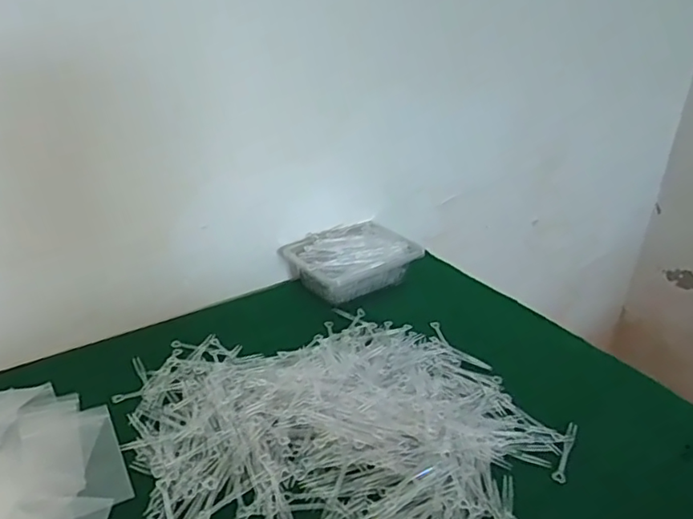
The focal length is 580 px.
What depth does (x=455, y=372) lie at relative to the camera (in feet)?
2.216

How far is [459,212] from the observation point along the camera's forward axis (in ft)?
3.556

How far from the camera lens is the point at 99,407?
0.602 metres

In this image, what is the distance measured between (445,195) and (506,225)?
0.450 ft

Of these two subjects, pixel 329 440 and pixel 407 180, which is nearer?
pixel 329 440

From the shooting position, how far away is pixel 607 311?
1.615 m

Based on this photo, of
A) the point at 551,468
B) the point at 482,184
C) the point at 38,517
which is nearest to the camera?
the point at 38,517

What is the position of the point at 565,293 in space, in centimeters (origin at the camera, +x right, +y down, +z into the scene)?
(48.6, 7.5, 127.7)

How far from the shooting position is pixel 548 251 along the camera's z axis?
3.904 feet

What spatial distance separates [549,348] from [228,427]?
1.269ft

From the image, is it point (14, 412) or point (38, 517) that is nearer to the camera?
point (38, 517)

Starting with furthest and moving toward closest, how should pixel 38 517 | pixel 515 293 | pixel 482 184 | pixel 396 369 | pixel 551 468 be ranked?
pixel 515 293, pixel 482 184, pixel 396 369, pixel 551 468, pixel 38 517

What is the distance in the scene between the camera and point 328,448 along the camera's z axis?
1.835 ft

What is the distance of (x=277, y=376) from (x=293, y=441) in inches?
3.63

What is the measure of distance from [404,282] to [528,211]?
415mm

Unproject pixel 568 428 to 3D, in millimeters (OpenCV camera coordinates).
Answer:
(232, 177, 603)

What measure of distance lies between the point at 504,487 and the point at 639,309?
3.924 ft

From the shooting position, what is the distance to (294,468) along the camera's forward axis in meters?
0.545

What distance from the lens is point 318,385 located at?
0.622 meters

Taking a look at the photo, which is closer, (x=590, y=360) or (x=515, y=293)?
(x=590, y=360)

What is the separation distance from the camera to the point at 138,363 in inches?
27.00

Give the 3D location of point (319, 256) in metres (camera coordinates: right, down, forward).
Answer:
(-0.037, -0.004, 0.802)

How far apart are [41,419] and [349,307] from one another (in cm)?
39.0
